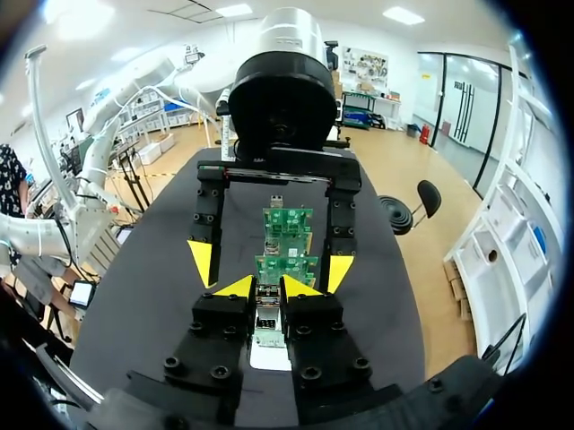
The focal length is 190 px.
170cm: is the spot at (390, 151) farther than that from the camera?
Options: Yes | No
Yes
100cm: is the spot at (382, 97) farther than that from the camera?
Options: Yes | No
Yes
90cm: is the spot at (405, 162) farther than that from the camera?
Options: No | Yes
Yes
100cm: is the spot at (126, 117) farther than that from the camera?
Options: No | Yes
Yes
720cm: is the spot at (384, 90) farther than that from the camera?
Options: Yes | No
No
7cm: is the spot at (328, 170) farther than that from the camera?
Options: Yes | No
Yes
